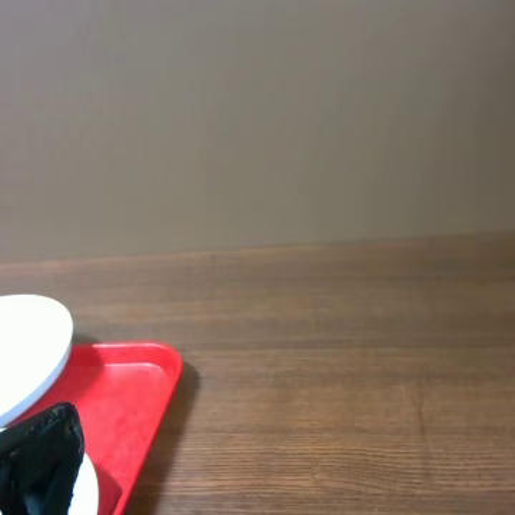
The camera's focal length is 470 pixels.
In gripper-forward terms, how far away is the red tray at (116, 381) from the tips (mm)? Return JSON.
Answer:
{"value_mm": 242}
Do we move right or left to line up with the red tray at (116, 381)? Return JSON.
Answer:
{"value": "left"}
